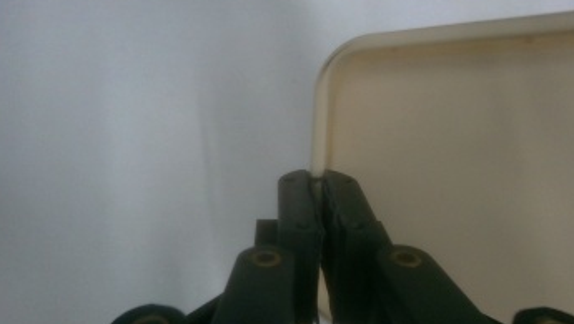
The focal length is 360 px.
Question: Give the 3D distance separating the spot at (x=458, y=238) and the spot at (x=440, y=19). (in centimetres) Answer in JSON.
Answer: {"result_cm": 16.3}

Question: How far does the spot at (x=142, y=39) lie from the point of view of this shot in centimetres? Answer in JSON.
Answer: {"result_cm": 18.5}

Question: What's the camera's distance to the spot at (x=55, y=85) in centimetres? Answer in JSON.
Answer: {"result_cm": 16.8}

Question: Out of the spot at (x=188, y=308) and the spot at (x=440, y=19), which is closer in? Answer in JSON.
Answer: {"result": "spot at (x=188, y=308)"}

